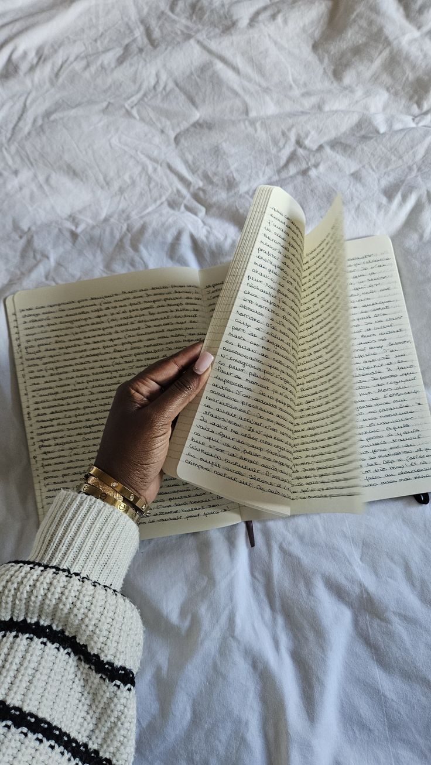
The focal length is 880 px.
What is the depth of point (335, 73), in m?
0.847
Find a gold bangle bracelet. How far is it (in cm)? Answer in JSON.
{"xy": [112, 502], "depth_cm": 64.0}
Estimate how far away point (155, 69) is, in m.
0.845
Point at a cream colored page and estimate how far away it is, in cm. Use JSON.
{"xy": [253, 374], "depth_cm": 64.7}
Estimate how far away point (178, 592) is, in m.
0.669
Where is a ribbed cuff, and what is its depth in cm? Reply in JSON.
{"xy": [86, 538], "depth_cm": 61.0}
